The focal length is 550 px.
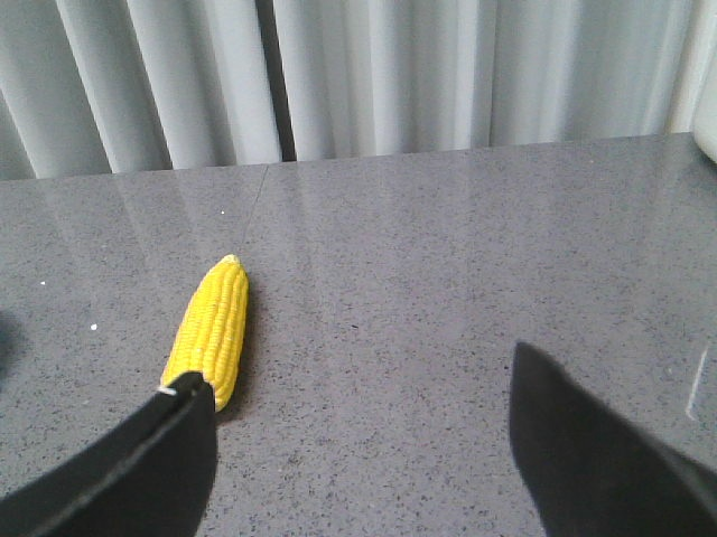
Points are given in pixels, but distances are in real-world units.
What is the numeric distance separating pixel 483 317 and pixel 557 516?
37.3 cm

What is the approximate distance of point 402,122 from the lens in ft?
2.493

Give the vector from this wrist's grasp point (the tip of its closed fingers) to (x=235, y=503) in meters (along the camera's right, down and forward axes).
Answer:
(-0.075, 0.119, 0.220)

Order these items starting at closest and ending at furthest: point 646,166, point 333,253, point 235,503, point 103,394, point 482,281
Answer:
point 235,503
point 103,394
point 482,281
point 333,253
point 646,166

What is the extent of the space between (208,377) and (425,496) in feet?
0.514

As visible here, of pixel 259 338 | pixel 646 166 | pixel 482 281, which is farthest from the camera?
pixel 646 166

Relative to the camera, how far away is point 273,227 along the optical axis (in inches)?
24.29

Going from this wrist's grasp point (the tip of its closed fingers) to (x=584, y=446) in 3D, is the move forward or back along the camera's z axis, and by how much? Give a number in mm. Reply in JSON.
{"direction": "back", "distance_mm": 32}

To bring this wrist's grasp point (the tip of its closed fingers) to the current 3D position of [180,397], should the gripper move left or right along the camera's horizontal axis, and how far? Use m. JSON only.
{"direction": "left", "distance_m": 0.034}

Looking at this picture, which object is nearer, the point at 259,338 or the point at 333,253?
the point at 259,338

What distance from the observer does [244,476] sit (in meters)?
0.352

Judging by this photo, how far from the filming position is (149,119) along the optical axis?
0.769 metres

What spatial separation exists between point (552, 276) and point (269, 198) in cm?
34.7

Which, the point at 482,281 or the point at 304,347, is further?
the point at 482,281

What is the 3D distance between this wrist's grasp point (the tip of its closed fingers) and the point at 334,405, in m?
0.288

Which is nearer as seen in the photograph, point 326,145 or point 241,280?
point 241,280

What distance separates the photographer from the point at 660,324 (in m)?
0.438

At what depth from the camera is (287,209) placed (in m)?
0.650

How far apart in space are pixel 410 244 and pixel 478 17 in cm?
30.9

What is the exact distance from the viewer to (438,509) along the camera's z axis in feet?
1.060

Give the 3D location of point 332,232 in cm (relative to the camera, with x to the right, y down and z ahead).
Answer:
(-2.5, -2.6, 60.0)

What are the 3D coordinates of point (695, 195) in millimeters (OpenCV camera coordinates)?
(369, -65, 603)

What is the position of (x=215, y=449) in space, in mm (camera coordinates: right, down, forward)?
(-29, 40, 115)

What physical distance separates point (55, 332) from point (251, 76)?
15.60 inches

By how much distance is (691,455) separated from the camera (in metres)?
0.339

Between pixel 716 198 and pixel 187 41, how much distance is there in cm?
64.8

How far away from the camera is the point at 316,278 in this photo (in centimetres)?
52.9
